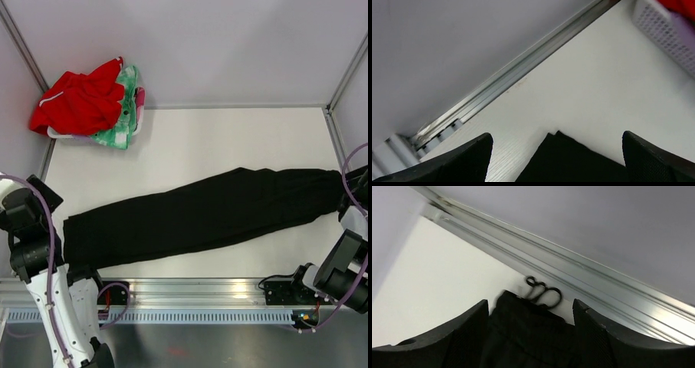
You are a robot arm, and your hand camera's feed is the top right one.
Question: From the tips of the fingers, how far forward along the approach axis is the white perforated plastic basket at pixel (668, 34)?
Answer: That'd be 32.1 cm.

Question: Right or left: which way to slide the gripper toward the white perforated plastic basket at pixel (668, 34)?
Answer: From what I can see, right.

